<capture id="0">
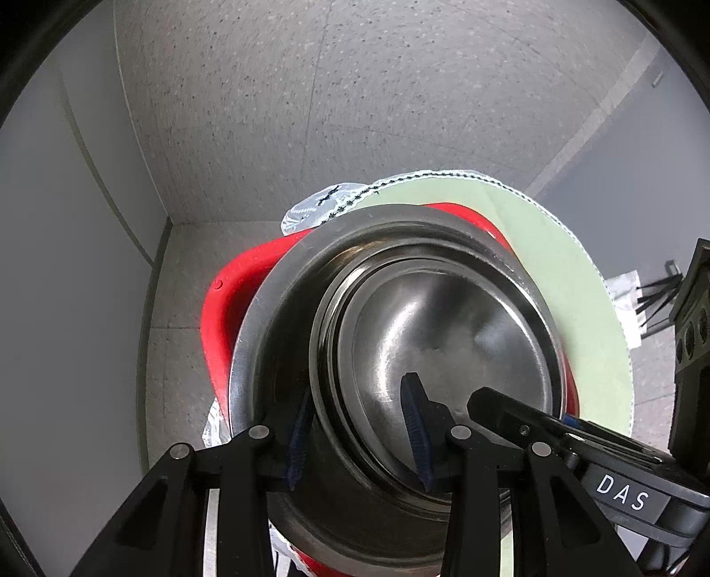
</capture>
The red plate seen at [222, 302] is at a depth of 0.184m.
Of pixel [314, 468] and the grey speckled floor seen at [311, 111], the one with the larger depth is the grey speckled floor seen at [311, 111].
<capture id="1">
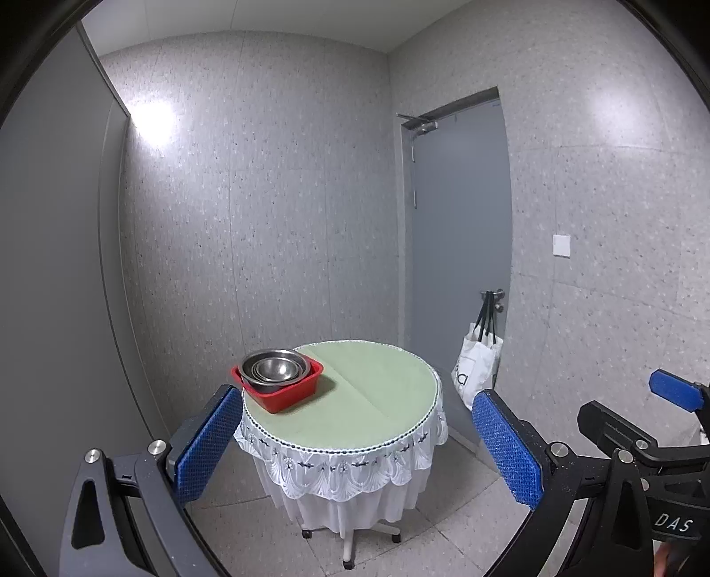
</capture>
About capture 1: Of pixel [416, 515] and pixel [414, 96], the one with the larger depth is pixel [414, 96].
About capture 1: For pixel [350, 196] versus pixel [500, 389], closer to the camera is pixel [500, 389].
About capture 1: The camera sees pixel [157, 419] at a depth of 1.449m.
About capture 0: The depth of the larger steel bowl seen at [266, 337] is 0.111m.
